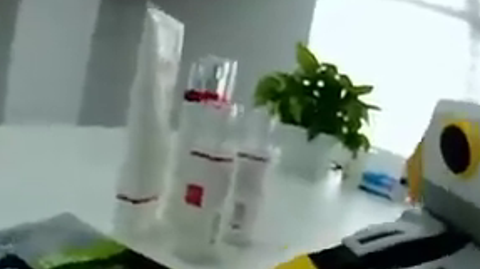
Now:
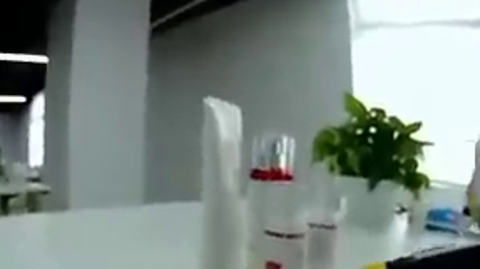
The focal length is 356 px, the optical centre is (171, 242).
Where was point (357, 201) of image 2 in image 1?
[293, 149]
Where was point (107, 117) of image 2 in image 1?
[53, 37]
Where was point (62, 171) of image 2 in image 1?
[0, 88]
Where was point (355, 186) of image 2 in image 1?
[294, 134]
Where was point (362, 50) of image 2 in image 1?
[326, 9]
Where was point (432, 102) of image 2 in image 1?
[390, 72]
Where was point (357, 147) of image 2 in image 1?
[301, 97]
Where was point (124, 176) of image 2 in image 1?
[61, 97]
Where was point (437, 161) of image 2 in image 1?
[381, 129]
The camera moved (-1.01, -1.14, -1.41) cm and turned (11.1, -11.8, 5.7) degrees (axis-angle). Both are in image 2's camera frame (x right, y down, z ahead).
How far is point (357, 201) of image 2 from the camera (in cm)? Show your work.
In image 1: (293, 149)
Lens distortion: too large to triangulate
Depth ~ 86.4 cm
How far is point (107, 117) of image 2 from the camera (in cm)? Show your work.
In image 1: (53, 37)
Lens distortion: too large to triangulate
Depth ~ 266.2 cm
